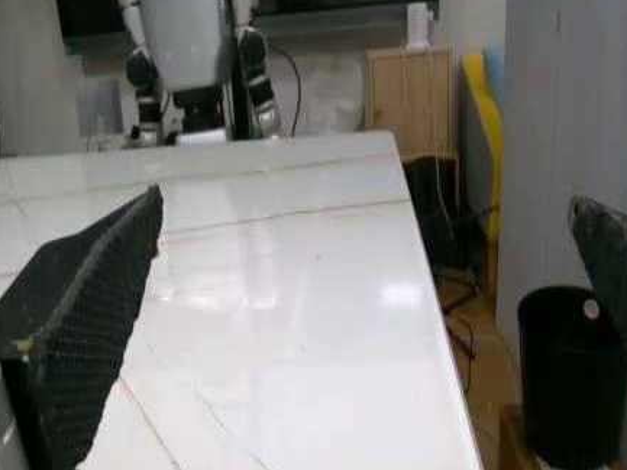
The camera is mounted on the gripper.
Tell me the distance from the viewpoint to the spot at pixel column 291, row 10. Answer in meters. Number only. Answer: 2.26
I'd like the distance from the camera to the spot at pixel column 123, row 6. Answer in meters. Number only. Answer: 1.11
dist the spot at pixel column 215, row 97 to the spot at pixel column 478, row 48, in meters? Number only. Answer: 1.68
